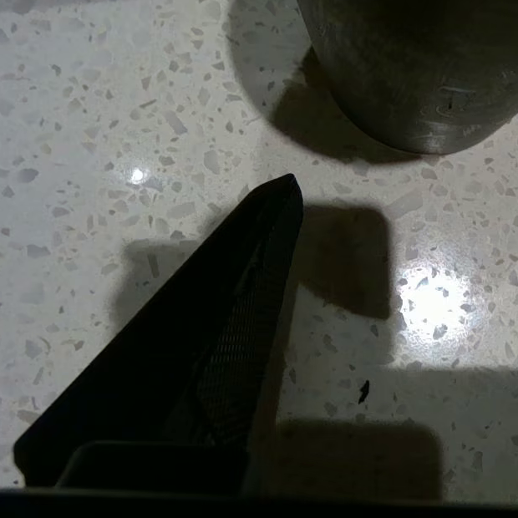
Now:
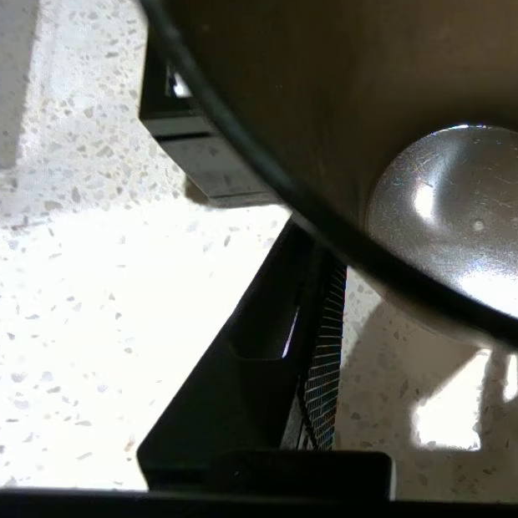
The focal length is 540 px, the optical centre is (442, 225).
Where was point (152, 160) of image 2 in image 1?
out of view
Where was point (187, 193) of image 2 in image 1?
out of view
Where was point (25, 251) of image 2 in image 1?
out of view
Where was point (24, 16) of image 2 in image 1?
out of view
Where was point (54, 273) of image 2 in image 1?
out of view
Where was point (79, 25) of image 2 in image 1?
out of view
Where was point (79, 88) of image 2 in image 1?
out of view
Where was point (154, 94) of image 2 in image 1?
out of view
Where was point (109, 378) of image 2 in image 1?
out of view
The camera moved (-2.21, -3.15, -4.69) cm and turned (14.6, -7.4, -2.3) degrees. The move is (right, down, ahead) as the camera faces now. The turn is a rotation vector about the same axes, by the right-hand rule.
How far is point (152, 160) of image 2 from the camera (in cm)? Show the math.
Match in image 1: out of view, so can't triangulate
Depth ≈ 22.6 cm
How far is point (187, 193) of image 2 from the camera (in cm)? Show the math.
Match in image 1: out of view, so can't triangulate
Depth ≈ 22.1 cm
